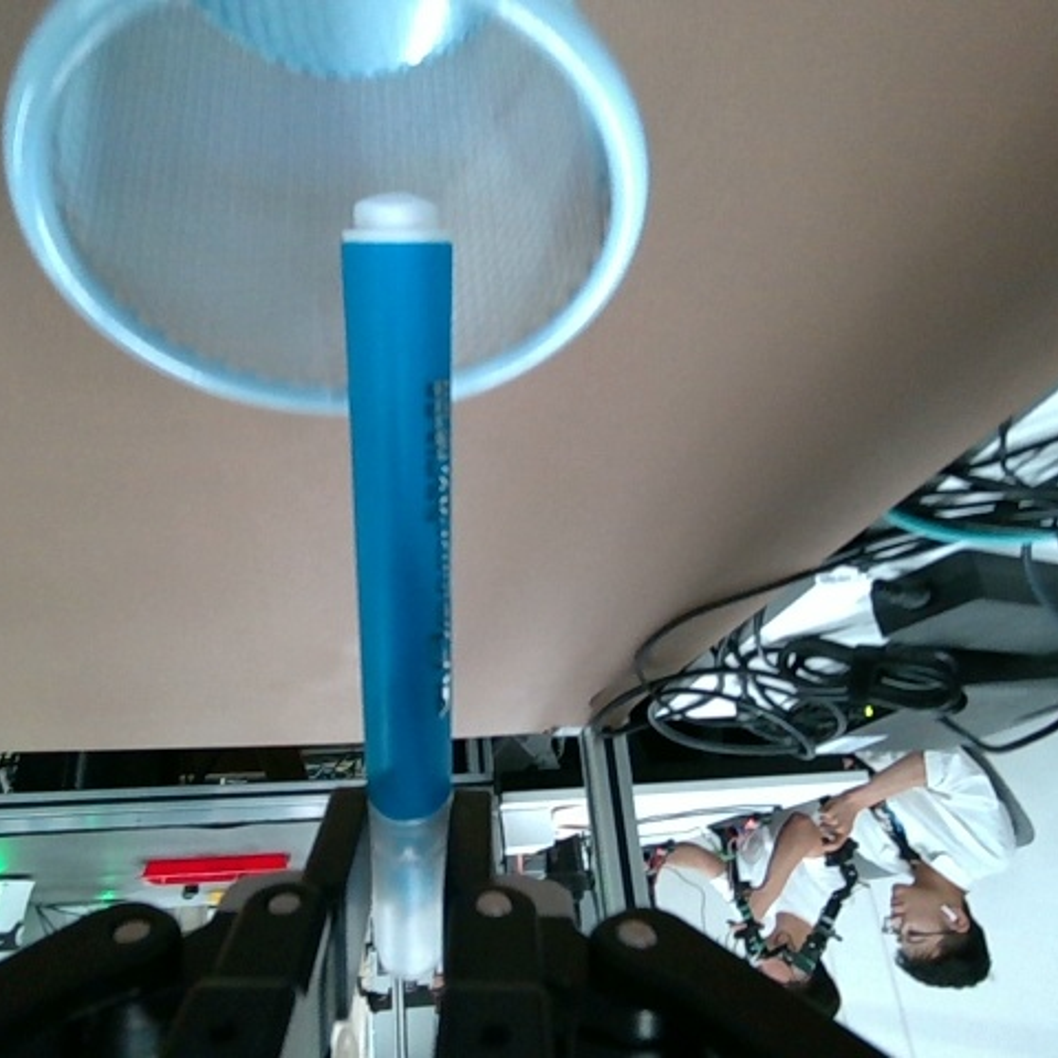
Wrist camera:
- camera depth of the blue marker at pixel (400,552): 12.1 centimetres
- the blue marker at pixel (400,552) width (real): 1.4 centimetres
